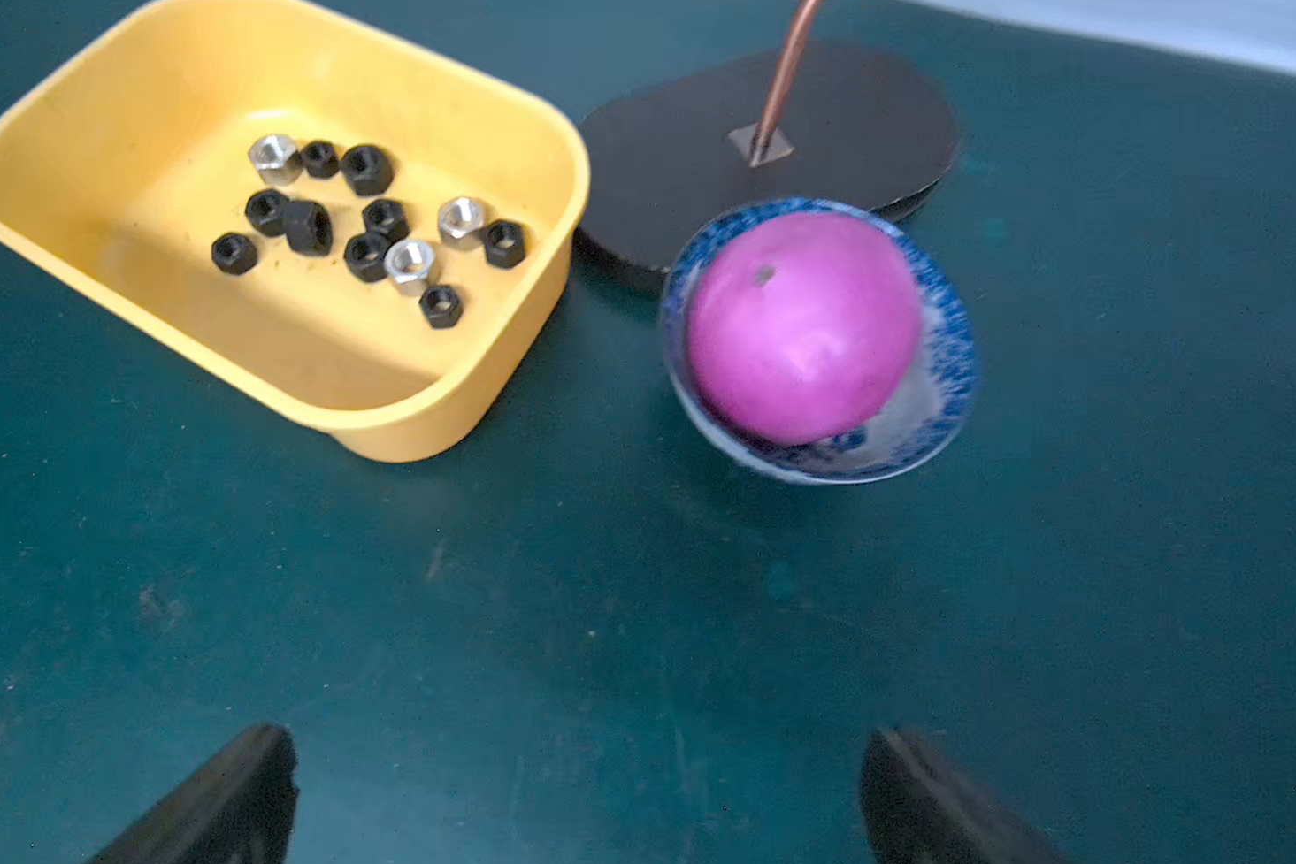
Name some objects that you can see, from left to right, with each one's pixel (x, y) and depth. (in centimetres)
black hex nut: [235, 254]; 29.9 cm
black hex nut: [264, 210]; 31.6 cm
silver hex nut: [276, 158]; 33.1 cm
black hex nut: [308, 225]; 29.2 cm
black hex nut: [320, 158]; 33.4 cm
black hex nut: [364, 253]; 30.8 cm
black hex nut: [368, 171]; 32.9 cm
black hex nut: [385, 217]; 31.6 cm
silver hex nut: [410, 264]; 30.6 cm
black hex nut: [441, 306]; 29.6 cm
silver hex nut: [462, 220]; 31.5 cm
black hex nut: [503, 240]; 30.8 cm
pink round fruit: [803, 325]; 20.4 cm
blue and white bowl: [933, 401]; 22.4 cm

